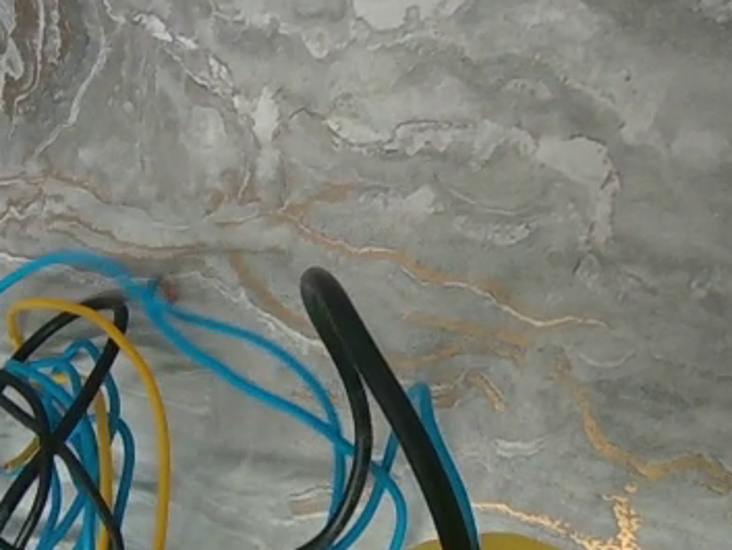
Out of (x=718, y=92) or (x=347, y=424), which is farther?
(x=347, y=424)

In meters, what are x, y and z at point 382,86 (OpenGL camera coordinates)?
(0.003, 0.033, -0.143)

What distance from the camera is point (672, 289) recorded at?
0.120 m

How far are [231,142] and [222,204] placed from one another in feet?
0.040

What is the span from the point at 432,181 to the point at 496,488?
5.4 centimetres

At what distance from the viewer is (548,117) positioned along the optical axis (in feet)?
0.422

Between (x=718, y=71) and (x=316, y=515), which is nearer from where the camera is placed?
(x=718, y=71)

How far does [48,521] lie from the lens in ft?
0.612

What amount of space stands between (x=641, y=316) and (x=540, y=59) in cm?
4.4

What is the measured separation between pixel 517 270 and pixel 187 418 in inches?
3.02

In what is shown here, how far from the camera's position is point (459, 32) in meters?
0.135

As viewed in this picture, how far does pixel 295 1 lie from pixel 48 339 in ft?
0.304

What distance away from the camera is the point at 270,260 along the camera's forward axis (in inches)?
6.17

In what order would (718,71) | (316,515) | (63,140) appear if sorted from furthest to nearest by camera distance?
(63,140) → (316,515) → (718,71)

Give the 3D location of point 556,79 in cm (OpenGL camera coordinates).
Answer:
(3.1, 3.1, -12.7)

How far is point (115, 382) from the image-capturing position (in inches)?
7.01

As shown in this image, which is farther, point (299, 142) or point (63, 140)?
point (63, 140)

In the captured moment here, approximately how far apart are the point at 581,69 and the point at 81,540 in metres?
0.143

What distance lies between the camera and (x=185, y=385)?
0.554ft

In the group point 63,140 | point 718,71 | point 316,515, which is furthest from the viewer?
point 63,140

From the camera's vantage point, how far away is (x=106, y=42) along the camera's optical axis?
173 mm

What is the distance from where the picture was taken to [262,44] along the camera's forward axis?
155 millimetres

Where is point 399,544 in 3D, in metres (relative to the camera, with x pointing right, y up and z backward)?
(0.006, -0.049, -0.147)
